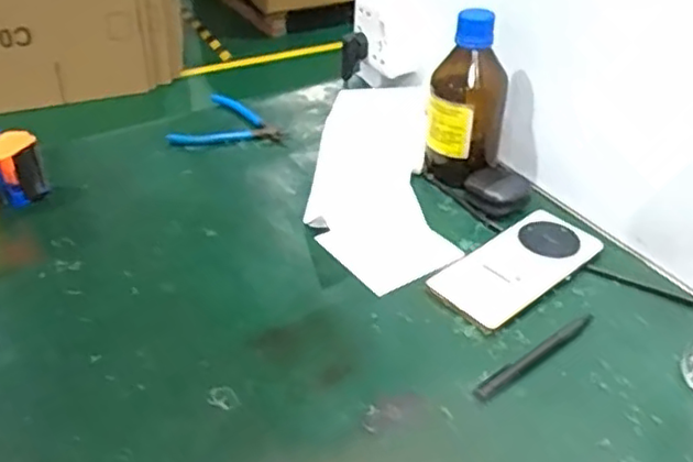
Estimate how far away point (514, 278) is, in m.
0.63
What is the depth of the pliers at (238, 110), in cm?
91.4
